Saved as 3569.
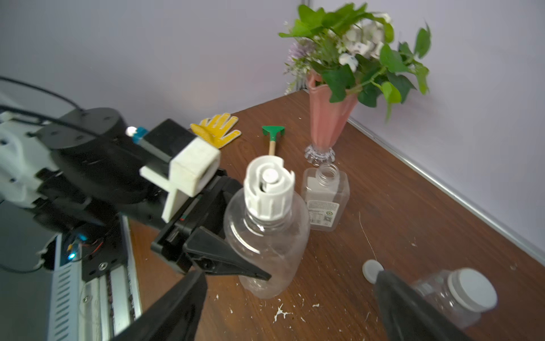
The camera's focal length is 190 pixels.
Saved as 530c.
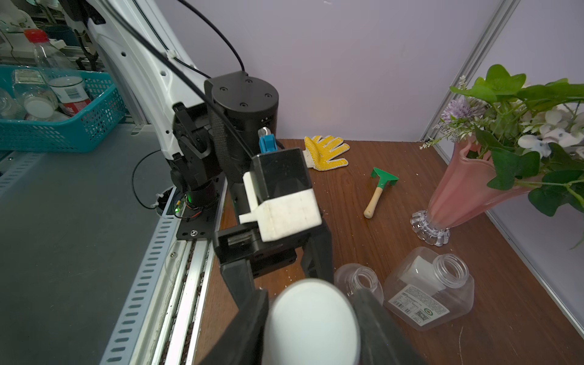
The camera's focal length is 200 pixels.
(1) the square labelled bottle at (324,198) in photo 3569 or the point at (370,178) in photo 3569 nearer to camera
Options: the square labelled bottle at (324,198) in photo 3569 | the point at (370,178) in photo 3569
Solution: the square labelled bottle at (324,198) in photo 3569
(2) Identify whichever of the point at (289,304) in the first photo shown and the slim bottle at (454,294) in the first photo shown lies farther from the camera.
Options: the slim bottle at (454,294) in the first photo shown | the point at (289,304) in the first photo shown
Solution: the point at (289,304) in the first photo shown
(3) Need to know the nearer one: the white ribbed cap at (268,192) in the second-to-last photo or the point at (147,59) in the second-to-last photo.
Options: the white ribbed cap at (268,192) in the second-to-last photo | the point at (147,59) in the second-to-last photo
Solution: the white ribbed cap at (268,192) in the second-to-last photo
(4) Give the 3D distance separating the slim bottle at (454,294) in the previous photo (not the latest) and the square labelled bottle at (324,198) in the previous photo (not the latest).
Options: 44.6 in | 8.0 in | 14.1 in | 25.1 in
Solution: 8.0 in
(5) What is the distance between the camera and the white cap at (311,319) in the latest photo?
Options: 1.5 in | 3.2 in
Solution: 3.2 in
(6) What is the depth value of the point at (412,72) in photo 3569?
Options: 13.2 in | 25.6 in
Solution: 13.2 in
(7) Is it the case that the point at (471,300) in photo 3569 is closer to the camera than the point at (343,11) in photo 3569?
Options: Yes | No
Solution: Yes
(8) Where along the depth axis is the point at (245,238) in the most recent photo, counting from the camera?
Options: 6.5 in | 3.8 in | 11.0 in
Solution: 6.5 in
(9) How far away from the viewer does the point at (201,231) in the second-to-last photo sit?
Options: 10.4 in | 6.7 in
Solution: 6.7 in
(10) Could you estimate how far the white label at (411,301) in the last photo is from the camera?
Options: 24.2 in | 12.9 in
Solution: 12.9 in
